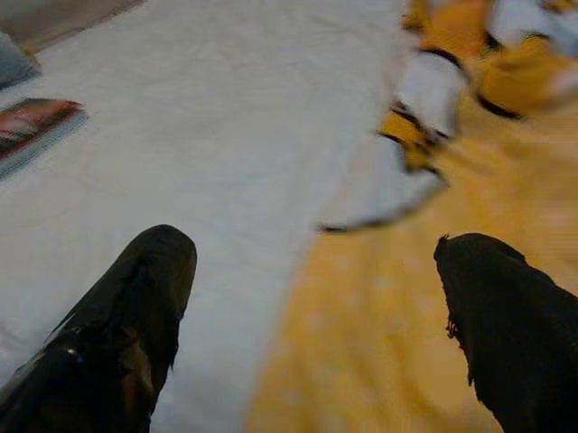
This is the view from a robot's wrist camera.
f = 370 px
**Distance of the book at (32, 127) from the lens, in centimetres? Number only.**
50.3

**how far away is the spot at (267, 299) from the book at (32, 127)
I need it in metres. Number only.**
0.448

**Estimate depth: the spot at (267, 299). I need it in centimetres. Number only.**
26.6

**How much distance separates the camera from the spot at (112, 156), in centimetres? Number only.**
44.6

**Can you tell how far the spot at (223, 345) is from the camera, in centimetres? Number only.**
25.2

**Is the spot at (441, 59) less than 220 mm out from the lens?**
no

